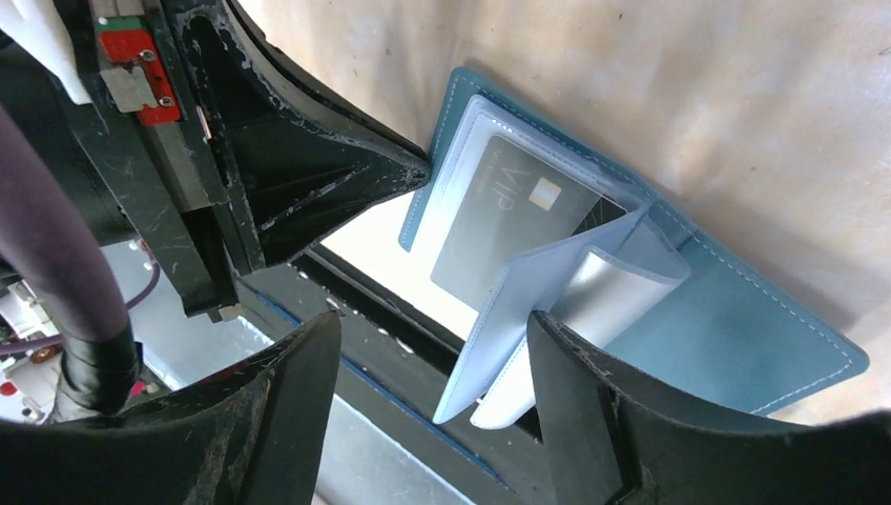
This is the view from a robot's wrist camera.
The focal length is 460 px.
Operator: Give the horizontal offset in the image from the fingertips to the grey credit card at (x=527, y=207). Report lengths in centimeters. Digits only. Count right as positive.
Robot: +3.6
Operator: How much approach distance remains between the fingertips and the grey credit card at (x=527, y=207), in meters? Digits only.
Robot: 0.047
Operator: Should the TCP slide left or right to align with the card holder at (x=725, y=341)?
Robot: right
